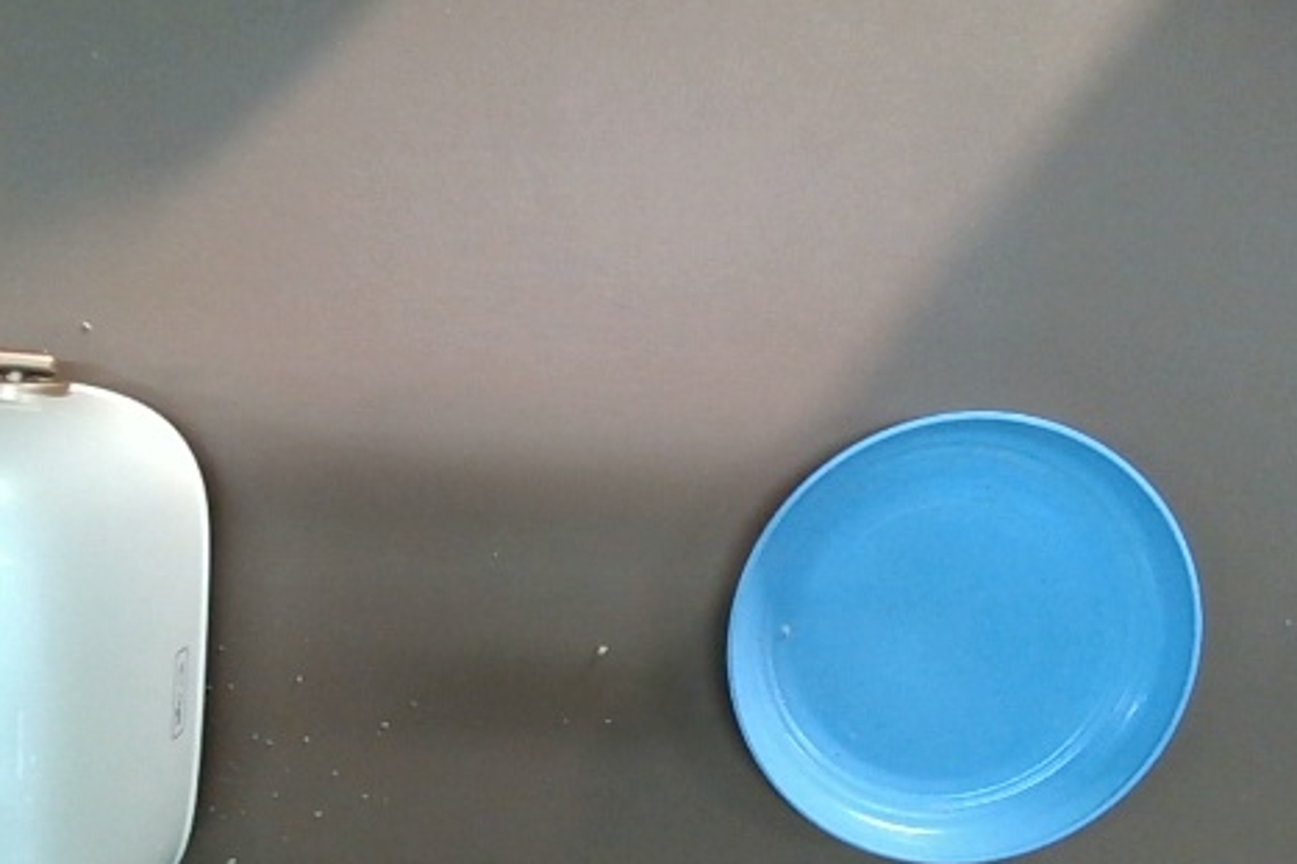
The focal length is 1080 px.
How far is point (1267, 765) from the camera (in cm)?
48.9
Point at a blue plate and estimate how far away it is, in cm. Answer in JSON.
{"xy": [962, 648], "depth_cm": 47.2}
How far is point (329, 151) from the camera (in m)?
0.436
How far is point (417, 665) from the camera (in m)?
0.480
